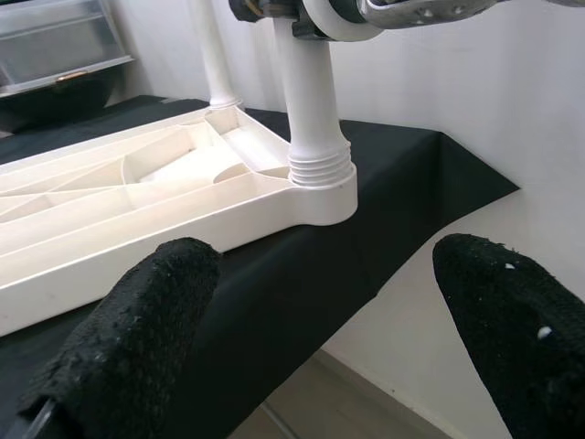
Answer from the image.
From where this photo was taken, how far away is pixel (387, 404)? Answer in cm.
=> 83.8cm
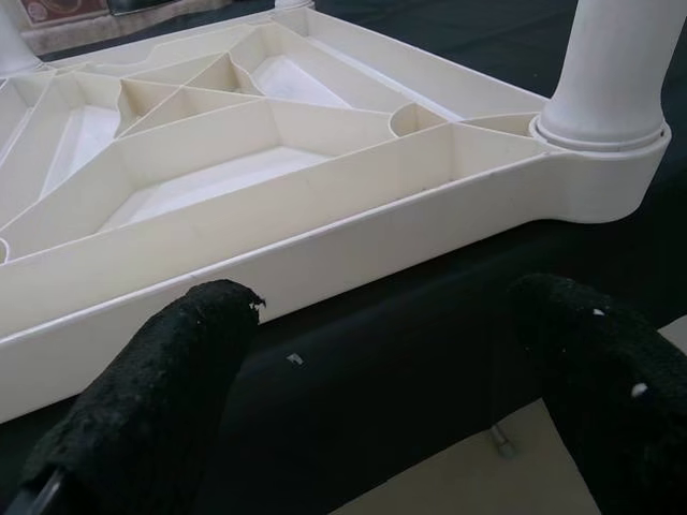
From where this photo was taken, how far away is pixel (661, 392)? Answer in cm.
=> 5.9cm
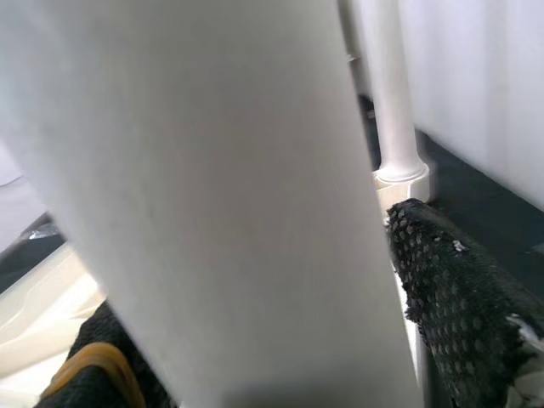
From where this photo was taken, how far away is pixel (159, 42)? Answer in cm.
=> 4.0cm
